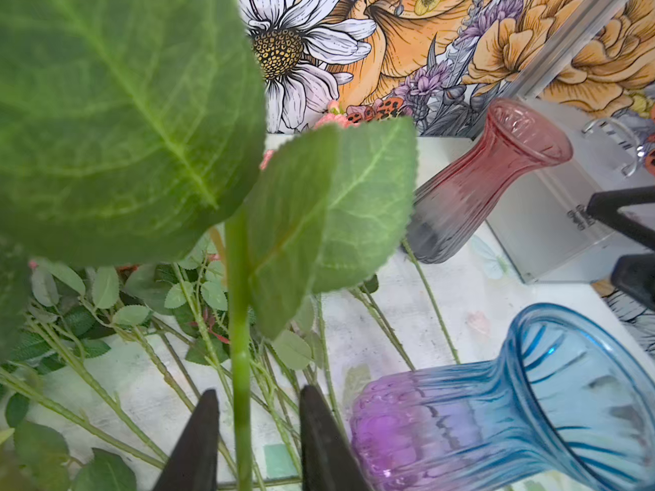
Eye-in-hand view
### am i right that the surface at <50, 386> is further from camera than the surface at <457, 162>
no

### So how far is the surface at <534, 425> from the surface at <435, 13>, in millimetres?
About 559 millimeters.

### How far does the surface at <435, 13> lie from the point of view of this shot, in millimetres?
The camera is 556 millimeters from the surface at <435, 13>.

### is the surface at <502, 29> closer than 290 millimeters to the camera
no

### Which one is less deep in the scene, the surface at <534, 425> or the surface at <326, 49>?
The surface at <534, 425>.

